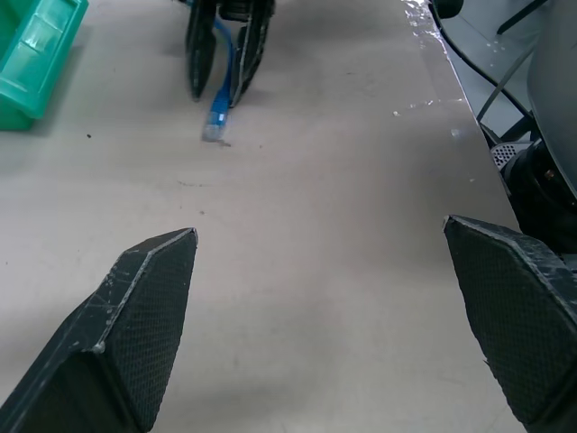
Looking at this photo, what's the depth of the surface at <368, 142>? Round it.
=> 21 centimeters from the camera.
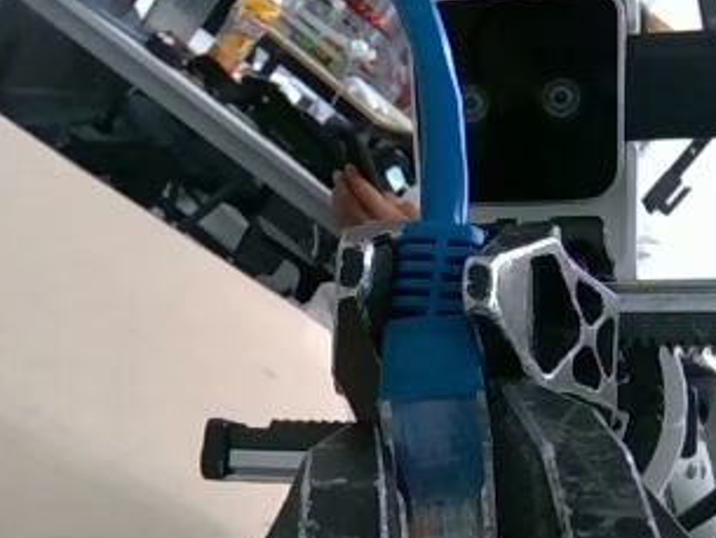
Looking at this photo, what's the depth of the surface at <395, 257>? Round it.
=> 10 centimeters from the camera.
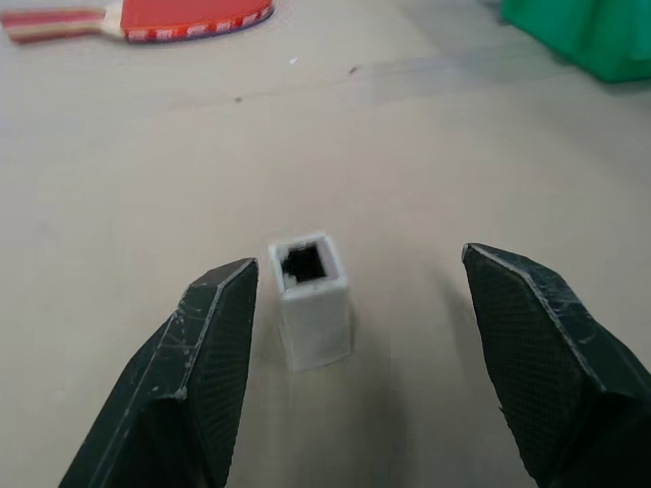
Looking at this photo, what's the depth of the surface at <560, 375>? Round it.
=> 6 centimeters from the camera.
